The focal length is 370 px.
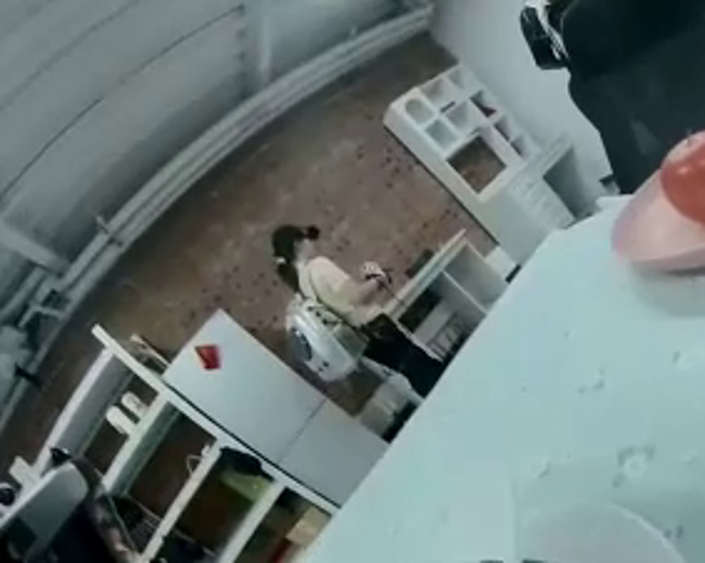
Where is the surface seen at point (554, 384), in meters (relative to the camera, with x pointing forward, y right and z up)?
(0.265, 0.159, -0.080)

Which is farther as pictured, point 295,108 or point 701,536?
point 295,108

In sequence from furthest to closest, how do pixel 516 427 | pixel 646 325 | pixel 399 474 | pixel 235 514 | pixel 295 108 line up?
1. pixel 295 108
2. pixel 235 514
3. pixel 399 474
4. pixel 516 427
5. pixel 646 325

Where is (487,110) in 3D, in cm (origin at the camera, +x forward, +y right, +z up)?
(360.4, 119.7, 175.0)

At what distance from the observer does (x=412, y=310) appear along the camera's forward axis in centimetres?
311.2

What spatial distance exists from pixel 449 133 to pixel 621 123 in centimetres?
284.6

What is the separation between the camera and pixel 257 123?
3.246 meters

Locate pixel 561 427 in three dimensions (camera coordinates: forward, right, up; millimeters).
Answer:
(217, 139, -98)

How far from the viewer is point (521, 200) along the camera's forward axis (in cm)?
293.1

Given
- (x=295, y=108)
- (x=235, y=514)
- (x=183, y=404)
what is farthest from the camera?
(x=295, y=108)

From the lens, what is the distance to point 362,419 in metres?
2.925

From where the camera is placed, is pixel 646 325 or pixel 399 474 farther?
pixel 399 474

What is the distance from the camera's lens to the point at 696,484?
0.100 metres

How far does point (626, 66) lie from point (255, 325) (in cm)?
282.6

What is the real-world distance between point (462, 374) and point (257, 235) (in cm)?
292.4

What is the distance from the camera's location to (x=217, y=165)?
3.300 m

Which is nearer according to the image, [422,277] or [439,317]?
[422,277]

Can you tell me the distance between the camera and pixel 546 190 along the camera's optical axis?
299.6 cm

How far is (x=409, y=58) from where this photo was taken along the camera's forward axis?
12.670 ft

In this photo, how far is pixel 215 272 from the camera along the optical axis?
3.089 metres

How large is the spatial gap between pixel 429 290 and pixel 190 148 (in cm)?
209.0

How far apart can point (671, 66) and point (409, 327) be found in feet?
8.719

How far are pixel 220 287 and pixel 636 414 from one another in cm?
312.3
